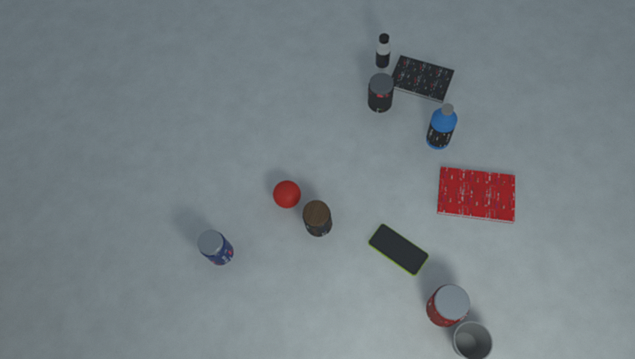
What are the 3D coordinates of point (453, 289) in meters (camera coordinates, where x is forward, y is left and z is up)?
(1.067, -0.309, -0.249)

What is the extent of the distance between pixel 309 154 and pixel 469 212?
0.478m

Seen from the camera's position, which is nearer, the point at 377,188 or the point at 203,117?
the point at 377,188

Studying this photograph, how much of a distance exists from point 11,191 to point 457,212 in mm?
1309

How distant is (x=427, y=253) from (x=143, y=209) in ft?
2.661

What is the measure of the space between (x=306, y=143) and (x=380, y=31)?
1.559ft

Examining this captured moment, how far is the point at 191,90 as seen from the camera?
1513 mm

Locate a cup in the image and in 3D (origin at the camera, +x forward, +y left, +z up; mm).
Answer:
(472,341), at (1141, -378, -394)

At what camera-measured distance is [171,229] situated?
1.326 metres

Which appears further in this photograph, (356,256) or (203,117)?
(203,117)

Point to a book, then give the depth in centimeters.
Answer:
(476, 194), 127.7 centimeters

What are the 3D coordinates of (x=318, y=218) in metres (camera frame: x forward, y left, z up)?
(1.194, -0.003, -0.100)

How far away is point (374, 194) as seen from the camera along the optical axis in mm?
1319

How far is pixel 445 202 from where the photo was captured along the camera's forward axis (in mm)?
1276

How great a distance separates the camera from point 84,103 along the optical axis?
152.5 cm

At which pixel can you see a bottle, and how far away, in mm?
(441, 127), 1250 mm

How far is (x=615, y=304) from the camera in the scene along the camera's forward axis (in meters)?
1.153

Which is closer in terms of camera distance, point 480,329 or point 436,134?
point 480,329

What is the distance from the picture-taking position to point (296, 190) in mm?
1278

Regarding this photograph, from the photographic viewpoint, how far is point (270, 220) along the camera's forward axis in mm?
1313
